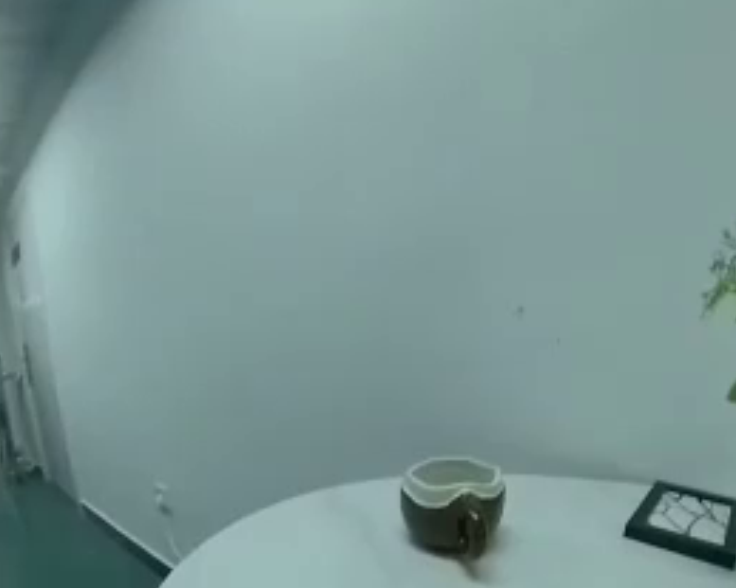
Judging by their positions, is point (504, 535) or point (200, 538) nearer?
point (504, 535)

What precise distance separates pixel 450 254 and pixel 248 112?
1.911 feet

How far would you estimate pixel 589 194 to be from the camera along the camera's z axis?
23.18 inches

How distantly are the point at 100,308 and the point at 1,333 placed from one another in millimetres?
2398

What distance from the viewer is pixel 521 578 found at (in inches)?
12.26

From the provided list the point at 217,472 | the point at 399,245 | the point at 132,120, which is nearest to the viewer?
the point at 399,245

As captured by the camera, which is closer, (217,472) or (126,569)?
(217,472)

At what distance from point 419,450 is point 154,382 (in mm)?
965

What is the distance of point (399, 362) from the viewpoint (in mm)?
749

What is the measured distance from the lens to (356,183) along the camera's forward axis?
0.807m

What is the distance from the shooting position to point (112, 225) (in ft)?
4.692

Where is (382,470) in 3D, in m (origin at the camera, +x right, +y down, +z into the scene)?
(0.036, 0.316, 0.755)

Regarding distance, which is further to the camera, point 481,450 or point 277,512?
point 481,450

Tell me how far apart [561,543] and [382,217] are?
1.862 feet

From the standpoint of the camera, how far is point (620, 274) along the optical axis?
22.10 inches

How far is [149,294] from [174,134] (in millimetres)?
484

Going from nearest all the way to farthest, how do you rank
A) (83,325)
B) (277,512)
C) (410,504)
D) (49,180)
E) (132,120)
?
(410,504) < (277,512) < (132,120) < (83,325) < (49,180)

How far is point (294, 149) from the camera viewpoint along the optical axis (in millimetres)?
896

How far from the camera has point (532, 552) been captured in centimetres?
35.4

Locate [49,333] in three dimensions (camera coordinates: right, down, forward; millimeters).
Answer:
(-1752, 105, 2027)

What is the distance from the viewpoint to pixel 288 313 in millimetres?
907

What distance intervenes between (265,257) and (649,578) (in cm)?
85.9

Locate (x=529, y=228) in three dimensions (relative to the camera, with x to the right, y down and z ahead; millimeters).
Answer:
(223, -96, 634)
